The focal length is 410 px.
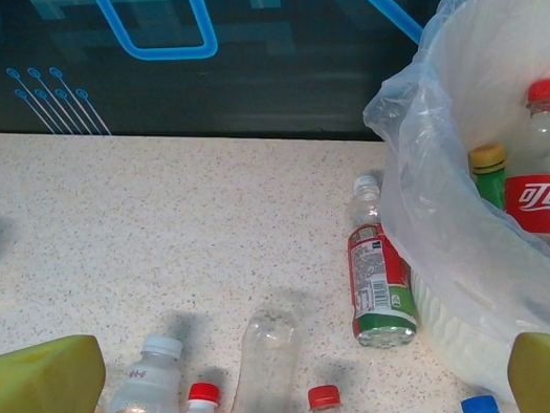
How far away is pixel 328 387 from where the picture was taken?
1.263 feet

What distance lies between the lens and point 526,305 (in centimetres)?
19.3

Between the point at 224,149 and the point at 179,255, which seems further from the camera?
the point at 224,149

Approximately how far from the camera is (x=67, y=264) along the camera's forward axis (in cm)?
57.1

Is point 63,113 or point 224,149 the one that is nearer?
point 224,149

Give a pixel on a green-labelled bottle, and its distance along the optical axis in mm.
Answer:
(381, 283), 405 mm

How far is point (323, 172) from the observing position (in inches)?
22.59

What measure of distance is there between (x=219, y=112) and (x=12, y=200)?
1.159 feet

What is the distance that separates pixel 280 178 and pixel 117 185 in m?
0.250

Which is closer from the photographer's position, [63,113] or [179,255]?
[179,255]

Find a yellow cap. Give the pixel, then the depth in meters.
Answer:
(487,156), 0.371 meters

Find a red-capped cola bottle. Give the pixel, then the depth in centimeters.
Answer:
(549, 174), 30.0 centimeters

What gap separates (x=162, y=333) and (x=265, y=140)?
30.7cm

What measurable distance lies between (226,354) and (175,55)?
0.376 m

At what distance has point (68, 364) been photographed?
84 mm

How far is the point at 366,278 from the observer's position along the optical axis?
41.5 cm

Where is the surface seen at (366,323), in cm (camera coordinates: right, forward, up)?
(8.8, 39.1, -11.2)

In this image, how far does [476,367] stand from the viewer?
35.3 centimetres

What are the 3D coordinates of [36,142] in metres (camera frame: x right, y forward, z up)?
(-0.407, 0.719, 0.110)

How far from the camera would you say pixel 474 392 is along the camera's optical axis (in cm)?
39.5
